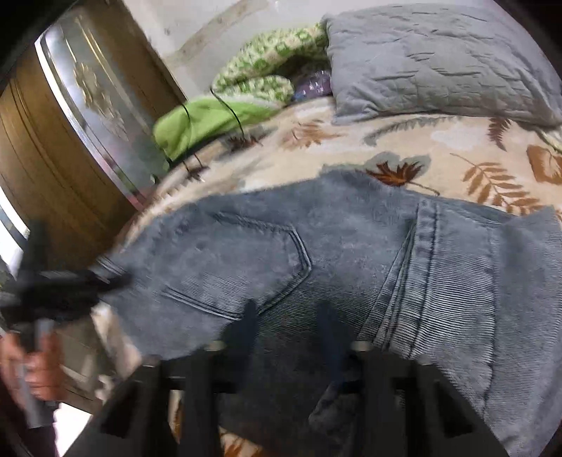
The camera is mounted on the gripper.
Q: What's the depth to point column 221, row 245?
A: around 0.211 m
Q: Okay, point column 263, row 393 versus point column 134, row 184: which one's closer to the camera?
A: point column 263, row 393
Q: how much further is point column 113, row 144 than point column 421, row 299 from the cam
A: around 0.544 m
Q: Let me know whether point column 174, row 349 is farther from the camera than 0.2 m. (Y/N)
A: N
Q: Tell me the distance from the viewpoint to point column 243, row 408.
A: around 0.099 m
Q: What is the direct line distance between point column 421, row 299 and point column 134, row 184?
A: around 1.083 m
